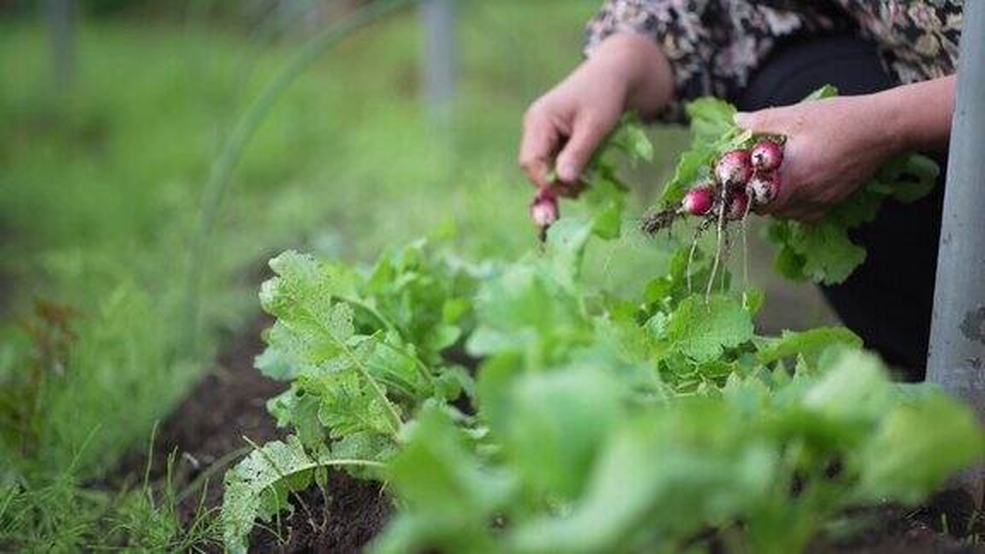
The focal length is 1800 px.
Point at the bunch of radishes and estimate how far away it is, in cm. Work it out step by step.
Location: (737, 183)
Endpoints: (678, 214), (782, 153)
Size in pixels = sqrt((782 - 678)^2 + (214 - 153)^2) = 121 px
True size ≈ 11.0 cm
Depth = focal length * true size / size in pixels = 1800 * 11.0 / 121 = 163.6 cm
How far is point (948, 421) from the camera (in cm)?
123.0
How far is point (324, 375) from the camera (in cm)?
164.0
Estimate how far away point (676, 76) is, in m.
2.084
